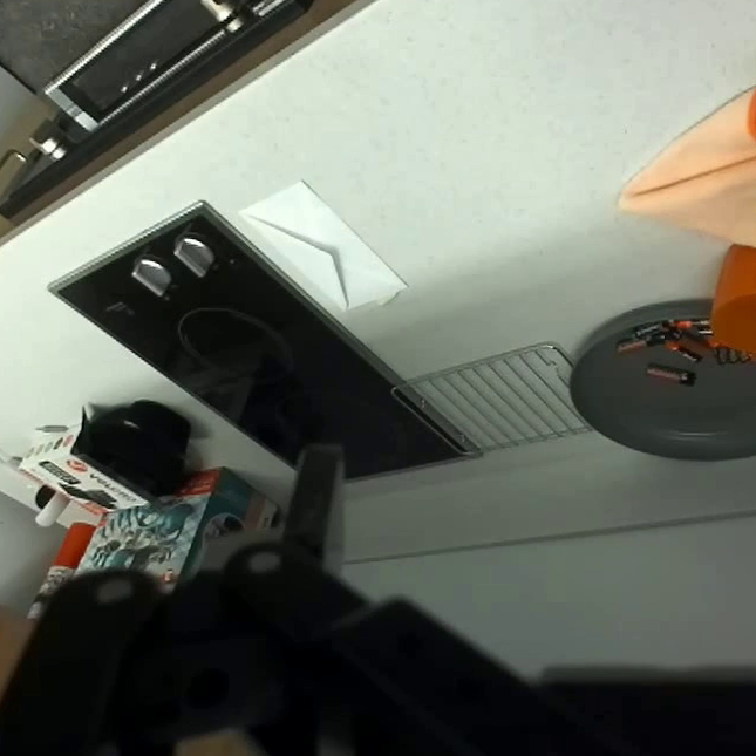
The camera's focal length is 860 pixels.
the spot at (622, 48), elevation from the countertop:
0.0 cm
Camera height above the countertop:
58.5 cm
